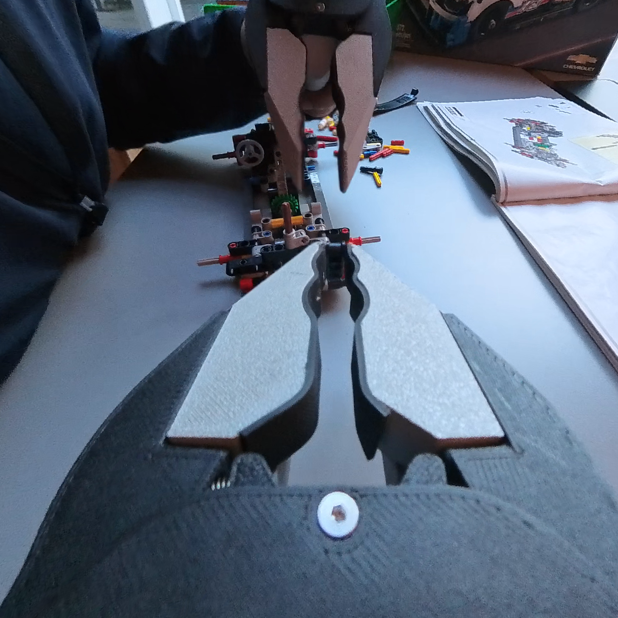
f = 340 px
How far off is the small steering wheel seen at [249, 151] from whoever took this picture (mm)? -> Approximately 290 millimetres.
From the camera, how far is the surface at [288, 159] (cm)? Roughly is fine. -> The camera is 22 centimetres from the surface at [288, 159].
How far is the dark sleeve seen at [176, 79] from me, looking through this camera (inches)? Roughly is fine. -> Roughly 12 inches.
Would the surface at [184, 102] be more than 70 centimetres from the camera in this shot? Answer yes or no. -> No.
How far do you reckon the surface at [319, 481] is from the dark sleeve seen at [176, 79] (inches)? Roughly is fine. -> Close to 14 inches.
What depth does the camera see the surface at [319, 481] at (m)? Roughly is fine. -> The camera is 0.17 metres from the surface at [319, 481].
